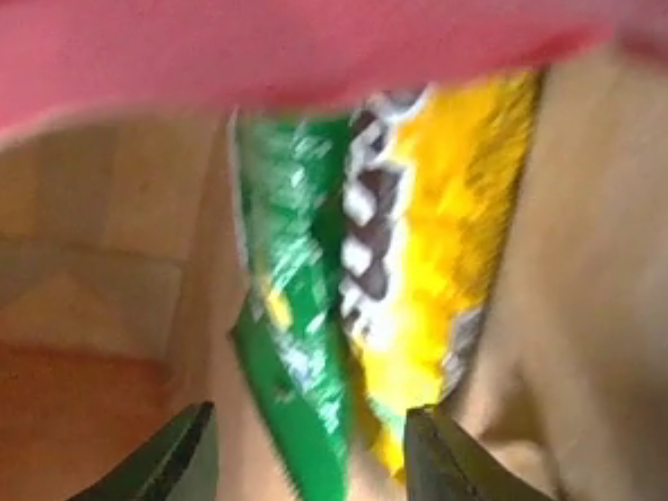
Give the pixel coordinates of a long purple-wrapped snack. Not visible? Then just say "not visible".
not visible
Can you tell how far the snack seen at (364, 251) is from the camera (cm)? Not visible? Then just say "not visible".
17.3 centimetres
